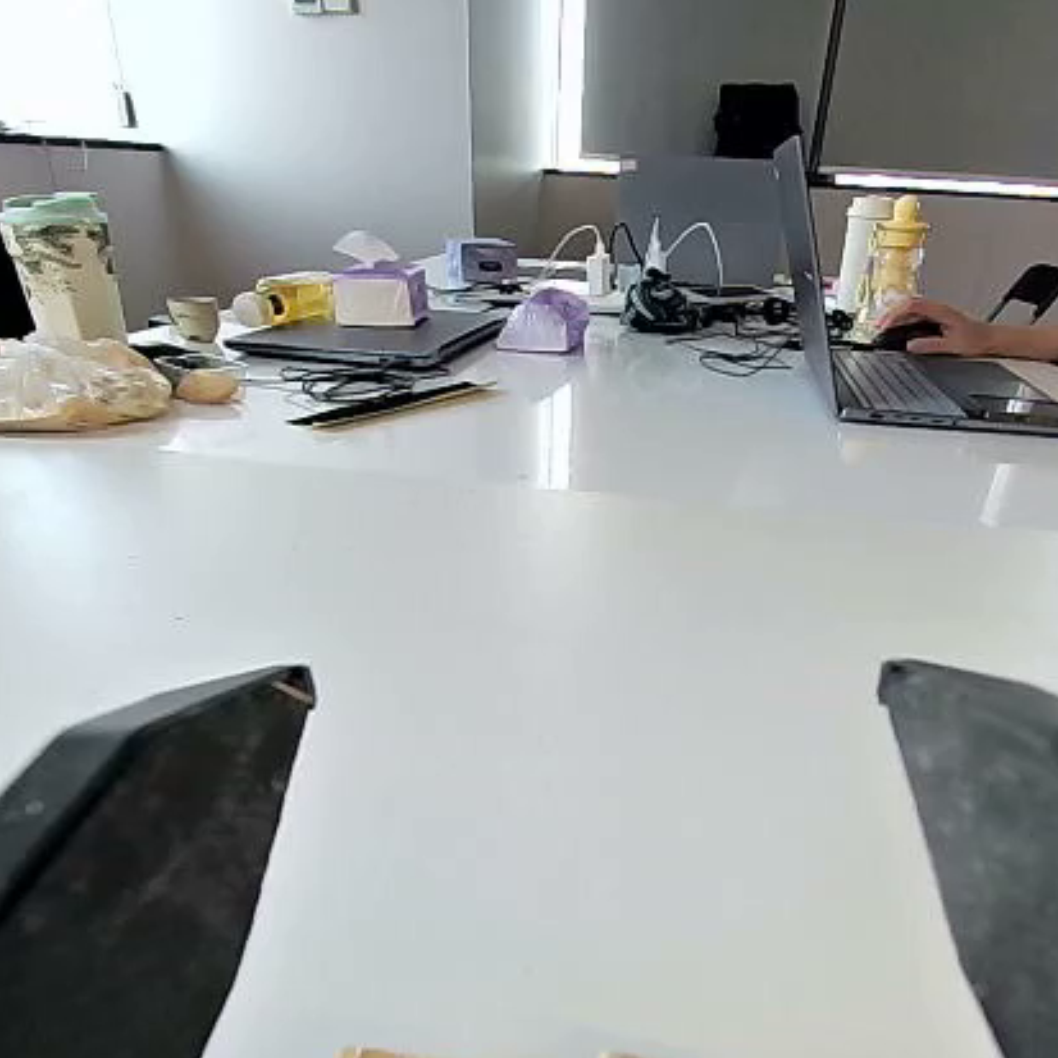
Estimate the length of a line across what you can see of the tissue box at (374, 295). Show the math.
True size ≈ 10.1 cm
Opposite edges: (334, 295), (426, 295)
Apparent size = 426 - 334 = 92 px
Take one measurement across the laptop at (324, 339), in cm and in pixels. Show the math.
True size ≈ 27.5 cm
Opposite edges: (229, 339), (490, 339)
Apparent size = 490 - 229 = 261 px
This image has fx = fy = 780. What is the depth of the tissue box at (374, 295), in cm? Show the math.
Distance from the camera = focal length * true size / apparent size = 780 * 10.1 / 92 = 85.6 cm
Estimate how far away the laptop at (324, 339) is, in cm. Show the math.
Distance from the camera = focal length * true size / apparent size = 780 * 27.5 / 261 = 82.2 cm
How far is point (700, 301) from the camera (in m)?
1.107
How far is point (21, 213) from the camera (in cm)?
64.4
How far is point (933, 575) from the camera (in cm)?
42.3
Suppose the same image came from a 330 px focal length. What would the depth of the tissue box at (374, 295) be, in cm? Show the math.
Distance from the camera = focal length * true size / apparent size = 330 * 10.1 / 92 = 36.2 cm
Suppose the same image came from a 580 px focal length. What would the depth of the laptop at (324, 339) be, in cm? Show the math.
Distance from the camera = focal length * true size / apparent size = 580 * 27.5 / 261 = 61.1 cm
